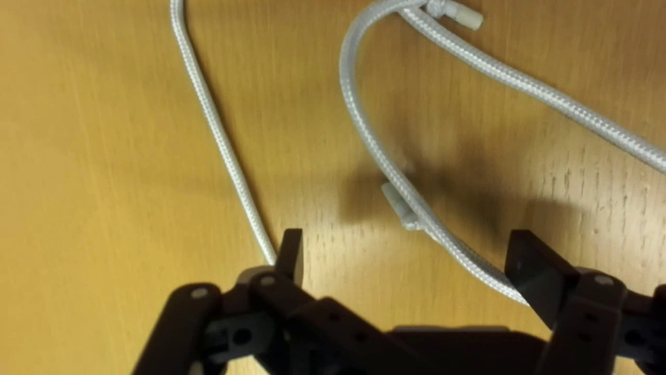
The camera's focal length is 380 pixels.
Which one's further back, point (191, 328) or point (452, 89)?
point (452, 89)
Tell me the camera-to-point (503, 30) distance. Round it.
approx. 15 centimetres
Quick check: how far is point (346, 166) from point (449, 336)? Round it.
approx. 11 centimetres
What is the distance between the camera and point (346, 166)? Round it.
approx. 19 centimetres
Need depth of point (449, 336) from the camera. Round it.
approx. 9 centimetres
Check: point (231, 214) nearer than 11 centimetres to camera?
no
